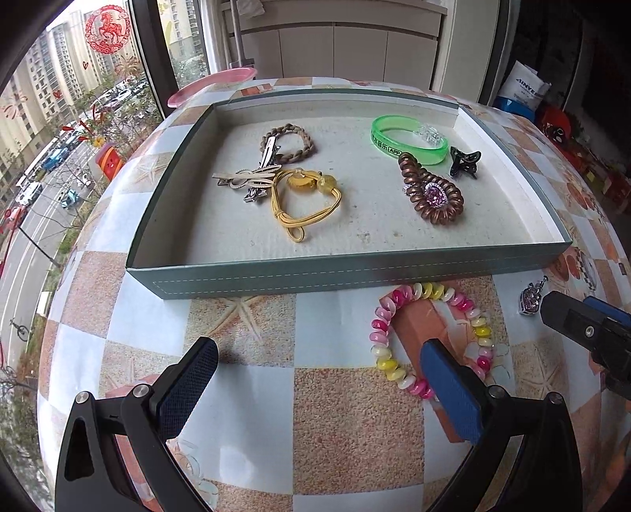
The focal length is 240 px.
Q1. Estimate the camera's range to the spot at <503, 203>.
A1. 164 millimeters

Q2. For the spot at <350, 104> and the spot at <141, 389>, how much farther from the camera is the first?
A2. 156 millimeters

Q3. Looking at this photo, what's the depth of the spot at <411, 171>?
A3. 142 millimeters

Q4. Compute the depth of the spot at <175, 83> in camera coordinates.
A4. 707 millimeters

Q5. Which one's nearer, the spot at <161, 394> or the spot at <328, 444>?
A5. the spot at <161, 394>

